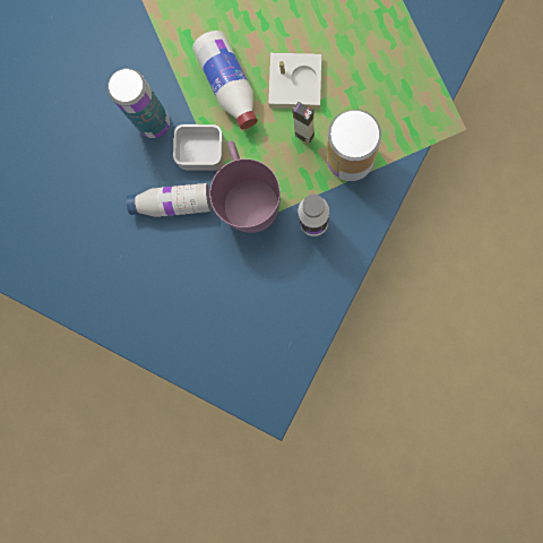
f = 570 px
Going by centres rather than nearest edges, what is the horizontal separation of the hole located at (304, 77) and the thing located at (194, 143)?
0.198m
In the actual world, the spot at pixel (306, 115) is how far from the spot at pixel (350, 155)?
0.085m
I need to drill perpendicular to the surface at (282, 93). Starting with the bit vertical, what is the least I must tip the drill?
0°
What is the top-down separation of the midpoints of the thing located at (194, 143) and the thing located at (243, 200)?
0.120m
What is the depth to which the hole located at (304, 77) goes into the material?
0.009m
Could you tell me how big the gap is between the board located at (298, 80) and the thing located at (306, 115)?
0.032m
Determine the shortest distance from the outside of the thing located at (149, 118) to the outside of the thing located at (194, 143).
0.021m
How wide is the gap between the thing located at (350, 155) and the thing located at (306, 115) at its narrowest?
0.031m
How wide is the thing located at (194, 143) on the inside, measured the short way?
0.056m
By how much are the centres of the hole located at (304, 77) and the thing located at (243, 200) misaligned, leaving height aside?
0.218m
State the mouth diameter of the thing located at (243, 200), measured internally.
0.097m
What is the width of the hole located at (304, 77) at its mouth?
0.040m
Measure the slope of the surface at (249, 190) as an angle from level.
0°
